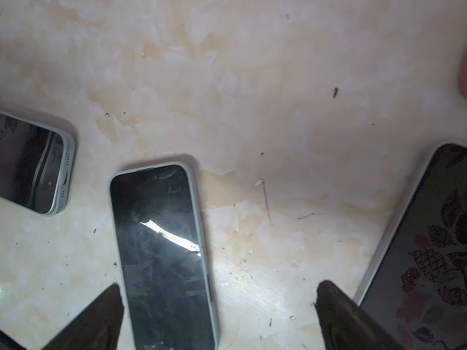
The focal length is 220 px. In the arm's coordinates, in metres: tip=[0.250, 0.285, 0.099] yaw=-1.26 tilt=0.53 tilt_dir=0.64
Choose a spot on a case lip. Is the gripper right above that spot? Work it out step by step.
Case lip: pixel (216, 330)
Spot straight below the gripper: (241, 239)
Gap right in the image ≈ -0.021 m
Gap up in the image ≈ -0.068 m
Image right, in the arm's axes = (cos(yaw), sin(yaw)) = (cos(-1.26), sin(-1.26)) = (0.306, -0.952)
Image up, in the arm's axes = (-sin(yaw), cos(yaw)) = (0.952, 0.306)
Move = gap right * image right + gap up * image up = -0.021 * (0.306, -0.952) + (-0.068) * (0.952, 0.306) = (-0.071, -0.001) m
New position = tip + move = (0.250, 0.285) + (-0.071, -0.001) = (0.179, 0.284) m
Distance to move = sqrt((-0.071)^2 + (-0.001)^2) = 0.071 m
Lined up (within 0.02 m)? 0.071 >= 0.02, so no
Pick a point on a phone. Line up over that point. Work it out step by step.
Phone: pixel (4, 153)
Spot straight below the gripper: (241, 239)
Gap right in the image ≈ -0.216 m
Gap up in the image ≈ 0.066 m
Image right, in the arm's axes = (cos(yaw), sin(yaw)) = (cos(-1.26), sin(-1.26)) = (0.306, -0.952)
Image up, in the arm's axes = (-sin(yaw), cos(yaw)) = (0.952, 0.306)
Move = gap right * image right + gap up * image up = -0.216 * (0.306, -0.952) + 0.066 * (0.952, 0.306) = (-0.003, 0.226) m
New position = tip + move = (0.250, 0.285) + (-0.003, 0.226) = (0.247, 0.511) m
Distance to move = sqrt((-0.003)^2 + 0.226^2) = 0.226 m
Lined up before moving (within 0.02 m)? 0.226 >= 0.02, so no
